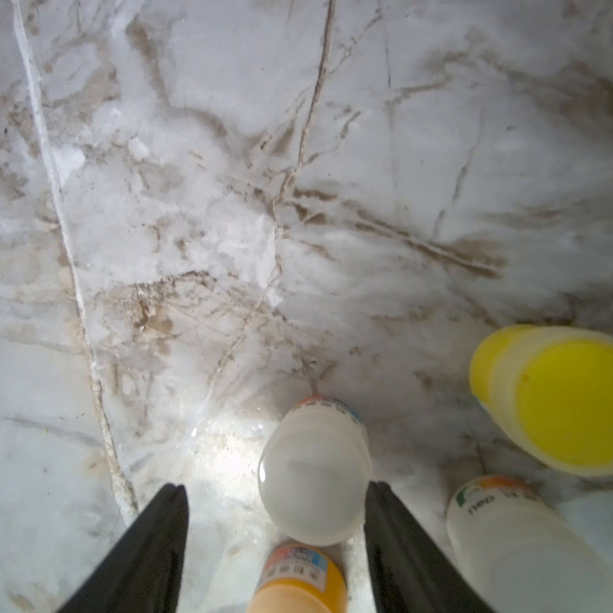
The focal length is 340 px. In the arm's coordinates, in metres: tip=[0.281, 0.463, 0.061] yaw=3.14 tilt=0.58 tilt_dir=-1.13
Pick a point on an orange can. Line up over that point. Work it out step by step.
Orange can: at (301, 579)
Where the gripper would land: (286, 484)
Gap right in the picture ~ 0.002 m
Gap up in the picture ~ -0.034 m
Picture right, in the arm's axes = (cos(yaw), sin(yaw)) = (cos(3.14), sin(3.14)) = (-1.000, 0.002)
Picture up, in the arm's axes = (-sin(yaw), cos(yaw)) = (-0.002, -1.000)
Move = gap right * picture right + gap up * picture up = 0.002 * (-1.000, 0.002) + (-0.034) * (-0.002, -1.000) = (-0.002, 0.034) m
Goal = tip + move = (0.281, 0.463) + (-0.002, 0.034) = (0.279, 0.497) m
Length of the move = sqrt((-0.002)**2 + 0.034**2) = 0.034 m
Lined up before the move (within 0.02 m)? 0.034 >= 0.02, so no
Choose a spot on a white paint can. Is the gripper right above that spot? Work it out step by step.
White paint can: at (316, 477)
Where the gripper would land: (286, 484)
Gap right in the picture ~ 0.010 m
Gap up in the picture ~ 0.003 m
Picture right, in the arm's axes = (cos(yaw), sin(yaw)) = (cos(3.14), sin(3.14)) = (-1.000, 0.002)
Picture up, in the arm's axes = (-sin(yaw), cos(yaw)) = (-0.002, -1.000)
Move = gap right * picture right + gap up * picture up = 0.010 * (-1.000, 0.002) + 0.003 * (-0.002, -1.000) = (-0.010, -0.003) m
Goal = tip + move = (0.281, 0.463) + (-0.010, -0.003) = (0.271, 0.460) m
Length of the move = sqrt((-0.010)**2 + (-0.003)**2) = 0.010 m
Lined up (within 0.02 m)? 0.010 < 0.02, so yes
